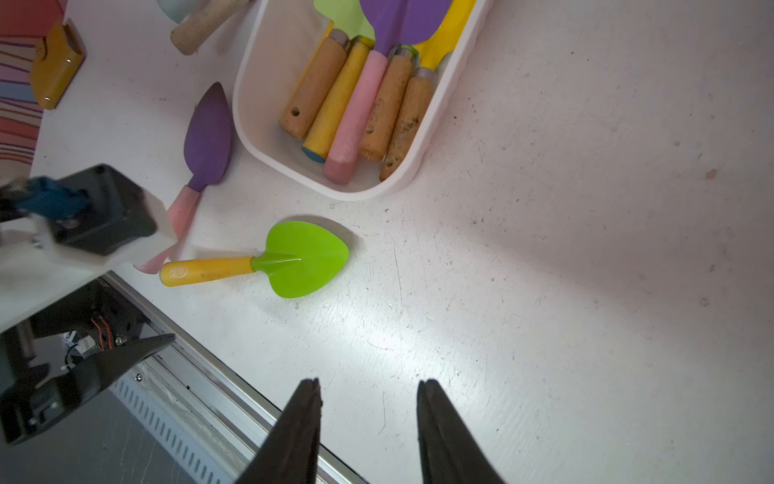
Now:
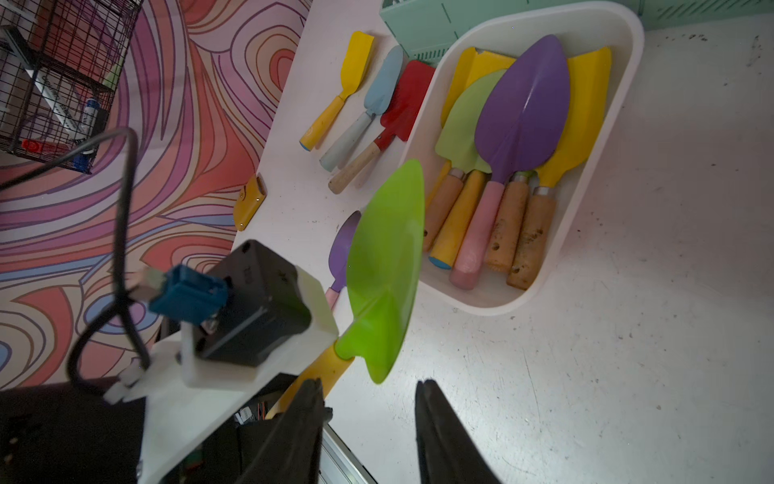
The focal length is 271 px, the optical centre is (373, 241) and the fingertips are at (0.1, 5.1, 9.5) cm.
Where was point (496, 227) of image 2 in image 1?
[373, 108]
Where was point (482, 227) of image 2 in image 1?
[361, 110]
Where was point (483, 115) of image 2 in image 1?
out of view
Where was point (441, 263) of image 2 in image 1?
[314, 154]
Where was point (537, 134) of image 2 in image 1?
[424, 2]
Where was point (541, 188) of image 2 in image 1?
[421, 70]
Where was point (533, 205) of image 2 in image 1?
[412, 89]
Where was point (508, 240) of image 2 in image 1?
[383, 124]
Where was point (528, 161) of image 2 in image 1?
[413, 34]
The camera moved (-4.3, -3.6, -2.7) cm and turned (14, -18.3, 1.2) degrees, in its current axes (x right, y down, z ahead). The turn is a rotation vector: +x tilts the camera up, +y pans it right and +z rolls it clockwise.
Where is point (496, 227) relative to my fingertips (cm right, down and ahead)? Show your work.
Same point in image 1: (373, 108)
Lens distortion: small, but non-square pixels can throw off triangulation
Estimated depth ≈ 25.2 cm
Right of the camera = (x - centre x) · depth / focal length = (496 - 373) · 25.2 / 271 = 11.4 cm
Down from the camera = (y - centre y) · depth / focal length = (227 - 241) · 25.2 / 271 = -1.3 cm
From the fingertips = (right, down, depth) - fingertips = (11.4, -1.3, 25.2) - (0.1, 5.1, 9.5) = (11.3, -6.4, 15.7) cm
Between the fingers? no
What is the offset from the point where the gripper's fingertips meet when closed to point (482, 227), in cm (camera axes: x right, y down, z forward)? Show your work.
Same point in image 1: (361, 110)
Lens distortion: small, but non-square pixels can throw off triangulation
Estimated depth ≈ 26.0 cm
Right of the camera = (x - centre x) · depth / focal length = (482 - 373) · 26.0 / 271 = 10.5 cm
Down from the camera = (y - centre y) · depth / focal length = (227 - 241) · 26.0 / 271 = -1.3 cm
From the fingertips = (right, down, depth) - fingertips = (10.5, -1.3, 26.0) - (0.1, 5.1, 9.5) = (10.4, -6.4, 16.5) cm
Between the fingers? no
